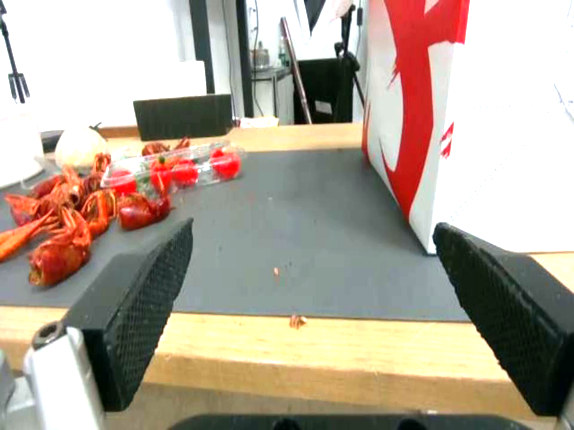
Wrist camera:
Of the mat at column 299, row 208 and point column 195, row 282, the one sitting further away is the mat at column 299, row 208.
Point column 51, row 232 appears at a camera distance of 291mm.
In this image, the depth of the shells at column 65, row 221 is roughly 293mm.
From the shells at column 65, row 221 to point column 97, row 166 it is 222mm.
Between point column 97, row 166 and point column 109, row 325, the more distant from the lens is point column 97, row 166.
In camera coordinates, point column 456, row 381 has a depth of 163mm.
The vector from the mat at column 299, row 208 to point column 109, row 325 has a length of 298mm.
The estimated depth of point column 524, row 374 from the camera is 79mm.
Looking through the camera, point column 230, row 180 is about 458mm away.
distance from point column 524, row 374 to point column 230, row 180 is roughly 417mm
